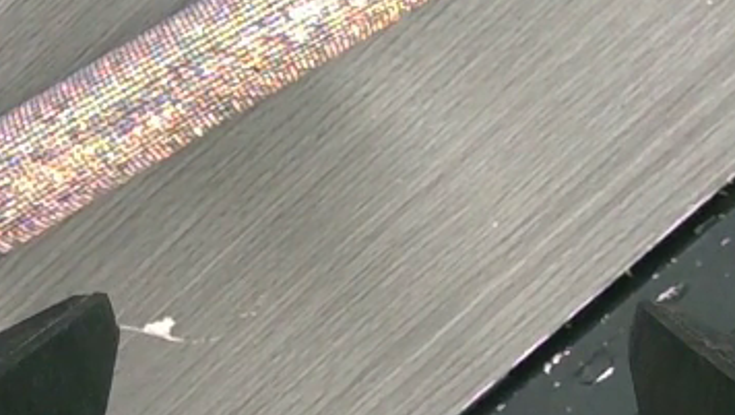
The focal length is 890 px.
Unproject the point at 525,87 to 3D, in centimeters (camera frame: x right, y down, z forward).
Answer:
(5.9, -4.4, 32.9)

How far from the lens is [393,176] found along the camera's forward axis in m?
0.330

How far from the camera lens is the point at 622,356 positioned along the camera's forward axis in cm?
34.3

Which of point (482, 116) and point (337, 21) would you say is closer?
point (337, 21)

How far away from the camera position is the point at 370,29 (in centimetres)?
29.7

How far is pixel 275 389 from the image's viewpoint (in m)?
0.336

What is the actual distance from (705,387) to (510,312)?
0.740 ft

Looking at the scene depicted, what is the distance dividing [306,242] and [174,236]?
4.8cm

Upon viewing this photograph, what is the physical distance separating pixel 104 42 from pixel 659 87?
0.670ft

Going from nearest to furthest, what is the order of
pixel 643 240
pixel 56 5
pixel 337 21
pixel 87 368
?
pixel 87 368
pixel 337 21
pixel 56 5
pixel 643 240

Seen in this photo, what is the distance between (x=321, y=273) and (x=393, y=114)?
0.064 m

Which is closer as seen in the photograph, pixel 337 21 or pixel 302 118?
pixel 337 21

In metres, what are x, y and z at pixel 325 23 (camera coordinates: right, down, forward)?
(-0.013, -0.059, 0.285)

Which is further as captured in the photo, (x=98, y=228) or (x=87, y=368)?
(x=98, y=228)

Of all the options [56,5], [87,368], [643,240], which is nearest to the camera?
[87,368]

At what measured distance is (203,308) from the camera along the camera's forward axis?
33.0 cm

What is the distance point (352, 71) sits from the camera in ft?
1.064

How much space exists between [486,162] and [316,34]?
3.35 inches

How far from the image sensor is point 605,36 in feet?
1.080

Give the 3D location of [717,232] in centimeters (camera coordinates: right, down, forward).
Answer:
(13.5, 1.0, 34.1)

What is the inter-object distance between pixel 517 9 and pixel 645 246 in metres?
0.103

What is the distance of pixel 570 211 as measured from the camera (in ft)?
1.102

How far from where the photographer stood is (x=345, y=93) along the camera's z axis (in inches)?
12.80
